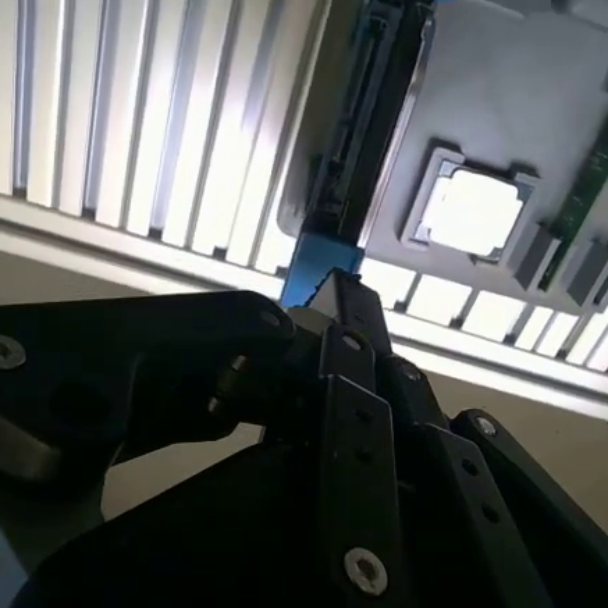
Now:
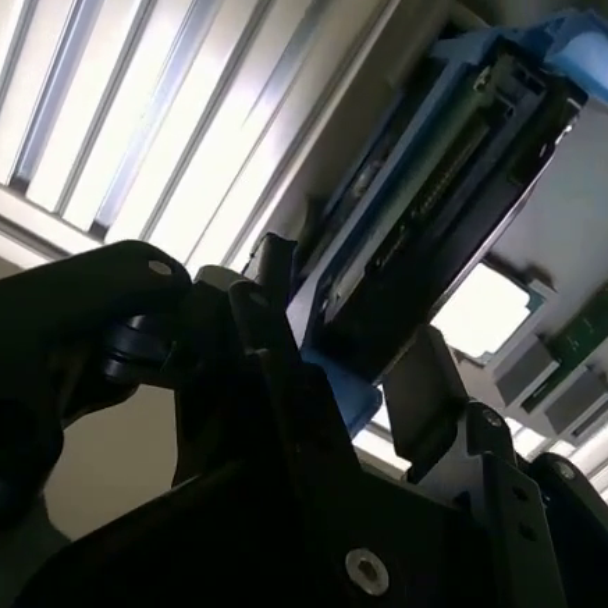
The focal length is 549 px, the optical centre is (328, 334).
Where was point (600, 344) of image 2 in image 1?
[588, 213]
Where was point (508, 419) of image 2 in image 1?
[538, 308]
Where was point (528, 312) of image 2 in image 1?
[521, 203]
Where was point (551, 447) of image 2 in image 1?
[586, 323]
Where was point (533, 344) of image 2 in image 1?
[537, 231]
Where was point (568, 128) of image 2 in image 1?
[427, 23]
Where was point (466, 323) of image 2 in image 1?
[468, 226]
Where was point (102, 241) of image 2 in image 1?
[160, 242]
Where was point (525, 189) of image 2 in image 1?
[413, 74]
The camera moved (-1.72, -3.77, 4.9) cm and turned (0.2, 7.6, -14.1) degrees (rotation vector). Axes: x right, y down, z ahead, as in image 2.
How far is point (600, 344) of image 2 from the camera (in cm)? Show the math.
In image 1: (588, 213)
Lens distortion: small
Corrected for the turn = (588, 213) rotated by (-0.2, -7.6, 14.1) degrees = (524, 276)
Parallax in x = 524 - 600 = -76 px
Pixels from centre = 524 - 328 = 196 px
Depth = (focal length × move right - pixels from centre × move ahead) / parallax = (549 × (-1.72) - 196 × 4.9) / (-76) = (-944.28 - 960.4) / (-76) = -1904.68 / (-76) = 25.1 cm
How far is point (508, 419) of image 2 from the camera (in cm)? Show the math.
In image 1: (538, 308)
Lens distortion: small
Corrected for the turn = (538, 308) rotated by (-0.2, -7.6, 14.1) degrees = (459, 352)
Parallax in y = 352 - 419 = -67 px
Pixels from centre = 352 - 334 = 18 px
Depth = (focal length × move down - pixels from centre × move ahead) / parallax = (549 × (-3.77) - 18 × 4.9) / (-67) = (-2069.73 - 88.2) / (-67) = -2157.93 / (-67) = 32.2 cm
